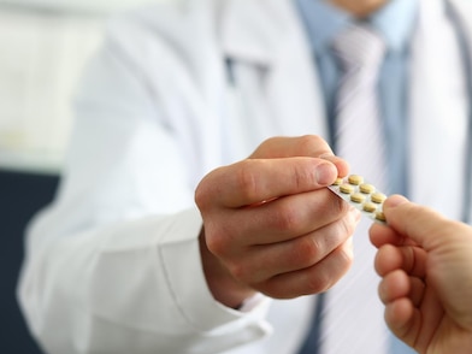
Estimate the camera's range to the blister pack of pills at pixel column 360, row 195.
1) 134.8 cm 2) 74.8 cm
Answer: 2) 74.8 cm
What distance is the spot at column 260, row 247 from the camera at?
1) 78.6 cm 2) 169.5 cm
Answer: 1) 78.6 cm
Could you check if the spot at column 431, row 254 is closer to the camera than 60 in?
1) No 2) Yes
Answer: 2) Yes
